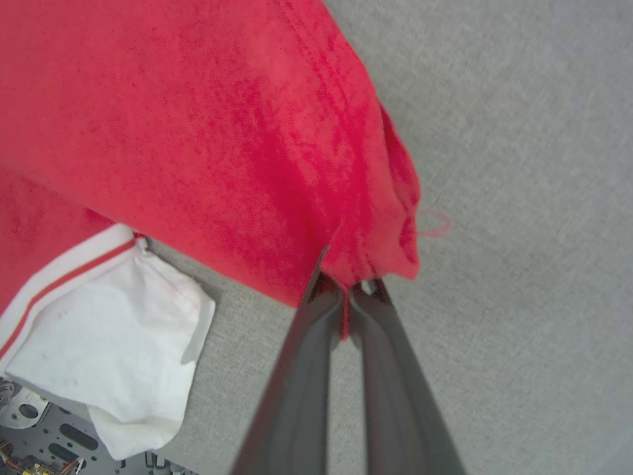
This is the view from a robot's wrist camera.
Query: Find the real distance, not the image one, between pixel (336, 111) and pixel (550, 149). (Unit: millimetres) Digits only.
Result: 116
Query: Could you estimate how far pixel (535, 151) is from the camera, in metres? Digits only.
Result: 0.16
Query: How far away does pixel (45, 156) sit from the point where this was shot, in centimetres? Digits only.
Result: 16
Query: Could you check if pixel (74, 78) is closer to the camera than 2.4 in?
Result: no
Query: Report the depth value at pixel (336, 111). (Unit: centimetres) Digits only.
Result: 15
